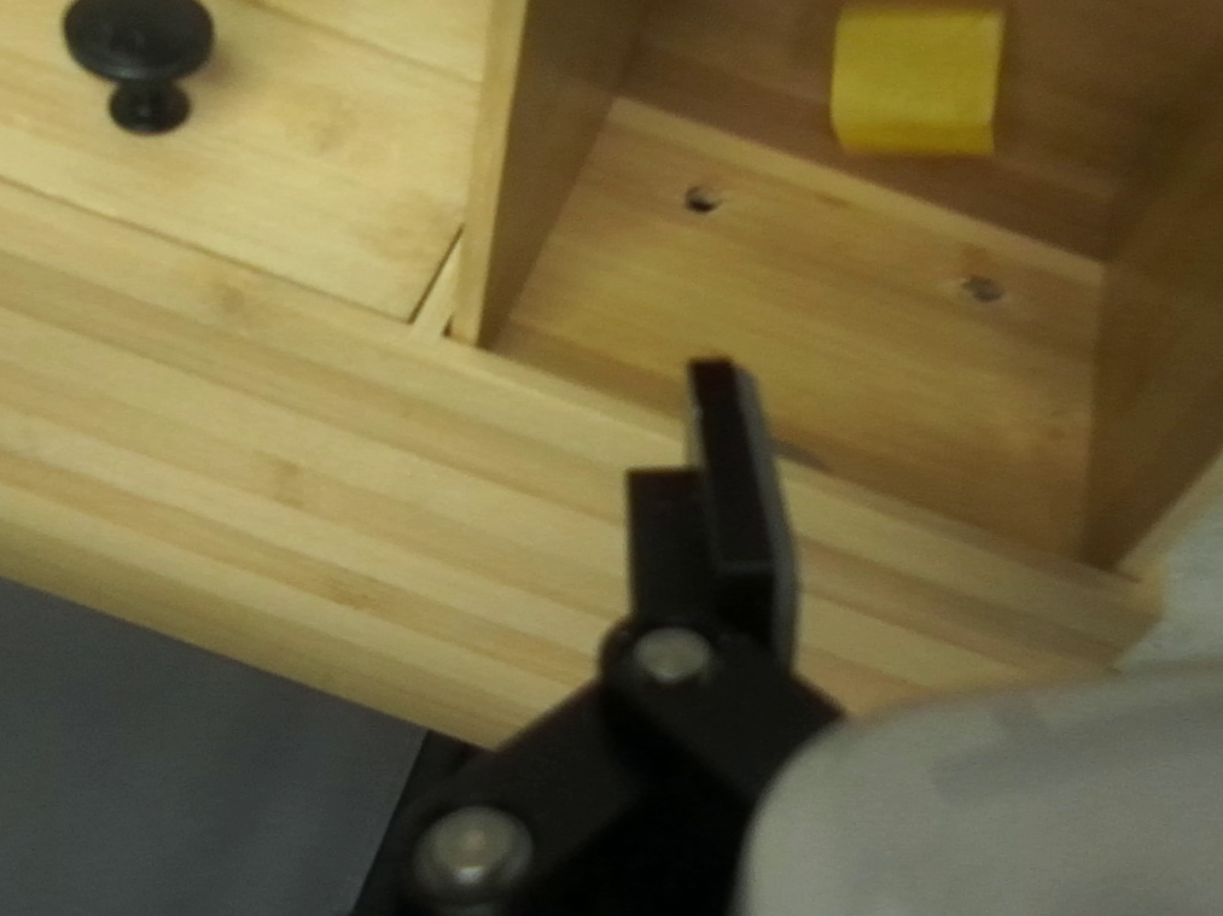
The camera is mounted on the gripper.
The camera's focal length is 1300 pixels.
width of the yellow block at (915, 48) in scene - 4.1cm
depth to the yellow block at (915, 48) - 33.2cm
